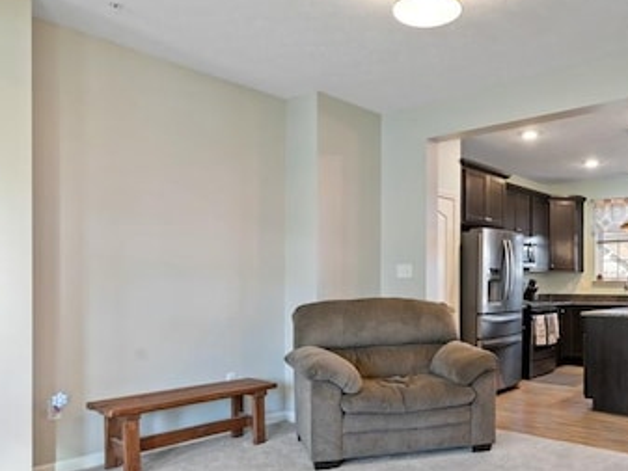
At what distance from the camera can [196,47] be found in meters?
3.93

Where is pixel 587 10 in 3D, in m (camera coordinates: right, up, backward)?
(1.49, 1.22, -3.02)

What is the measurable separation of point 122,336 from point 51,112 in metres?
1.36

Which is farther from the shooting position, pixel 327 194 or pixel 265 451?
pixel 327 194

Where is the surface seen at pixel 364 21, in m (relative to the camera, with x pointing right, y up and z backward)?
(0.31, 1.20, -3.36)

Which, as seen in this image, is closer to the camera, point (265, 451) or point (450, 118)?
point (265, 451)

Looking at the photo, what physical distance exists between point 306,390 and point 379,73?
223 cm

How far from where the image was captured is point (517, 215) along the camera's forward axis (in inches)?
269

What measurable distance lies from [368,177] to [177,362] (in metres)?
2.13

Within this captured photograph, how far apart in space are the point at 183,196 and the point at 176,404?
145cm

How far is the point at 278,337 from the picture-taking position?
4639 millimetres

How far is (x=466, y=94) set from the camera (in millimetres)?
4408

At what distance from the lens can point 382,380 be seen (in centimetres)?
374

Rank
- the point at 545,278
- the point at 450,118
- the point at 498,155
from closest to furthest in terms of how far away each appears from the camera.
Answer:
the point at 450,118 → the point at 498,155 → the point at 545,278

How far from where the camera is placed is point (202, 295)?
4.23m

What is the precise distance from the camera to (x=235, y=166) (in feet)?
14.8

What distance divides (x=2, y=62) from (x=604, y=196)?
694 centimetres

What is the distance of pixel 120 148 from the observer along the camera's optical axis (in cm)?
392

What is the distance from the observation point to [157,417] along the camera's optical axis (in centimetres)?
390

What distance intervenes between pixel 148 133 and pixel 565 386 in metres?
4.60

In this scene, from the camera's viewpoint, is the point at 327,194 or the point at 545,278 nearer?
the point at 327,194

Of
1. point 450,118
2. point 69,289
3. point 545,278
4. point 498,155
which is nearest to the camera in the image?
point 69,289

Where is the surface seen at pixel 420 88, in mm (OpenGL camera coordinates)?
(822, 1106, -4372)
